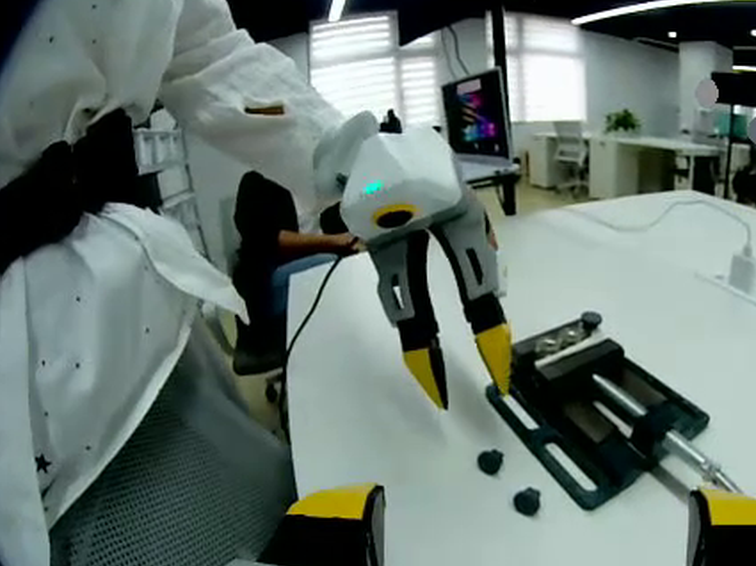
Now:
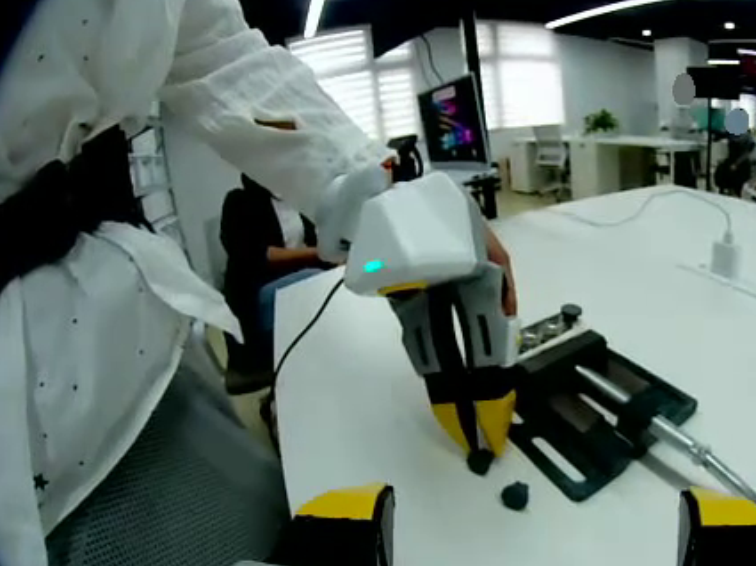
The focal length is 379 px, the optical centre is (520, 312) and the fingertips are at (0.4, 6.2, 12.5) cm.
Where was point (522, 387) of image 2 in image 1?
[538, 393]
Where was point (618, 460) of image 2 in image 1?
[629, 471]
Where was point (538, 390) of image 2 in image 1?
[554, 397]
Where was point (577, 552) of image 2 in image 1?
[583, 560]
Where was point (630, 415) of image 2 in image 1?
[644, 428]
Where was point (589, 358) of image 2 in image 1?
[606, 367]
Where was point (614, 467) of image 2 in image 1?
[625, 478]
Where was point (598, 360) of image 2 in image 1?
[615, 369]
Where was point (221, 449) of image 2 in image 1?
[227, 433]
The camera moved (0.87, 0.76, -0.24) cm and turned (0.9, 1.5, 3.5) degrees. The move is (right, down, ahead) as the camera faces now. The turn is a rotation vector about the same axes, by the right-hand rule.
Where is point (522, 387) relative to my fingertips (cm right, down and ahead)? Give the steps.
Same point in image 1: (538, 393)
Lens distortion: too large to triangulate
Depth by eye ≈ 30.1 cm
Right of the camera = (x − centre x) × depth ÷ focal length = (522 − 520) × 30.1 ÷ 379 = 0.2 cm
Down from the camera = (y − centre y) × depth ÷ focal length = (387 − 312) × 30.1 ÷ 379 = 6.0 cm
Offset = (right, down, depth) − fingertips = (0.2, 6.0, 30.1) − (0.4, 6.2, 12.5) = (-0.2, -0.2, 17.6) cm
Between the fingers? no
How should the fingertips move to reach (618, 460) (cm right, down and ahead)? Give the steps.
Same point in image 1: (629, 471)
Lens distortion: too large to triangulate
Depth by eye ≈ 23.1 cm
Right of the camera ≈ 6.4 cm
Down from the camera ≈ 9.8 cm
Offset = (right, down, depth) − fingertips = (6.4, 9.8, 23.1) − (0.4, 6.2, 12.5) = (6.0, 3.6, 10.6) cm
Between the fingers? no
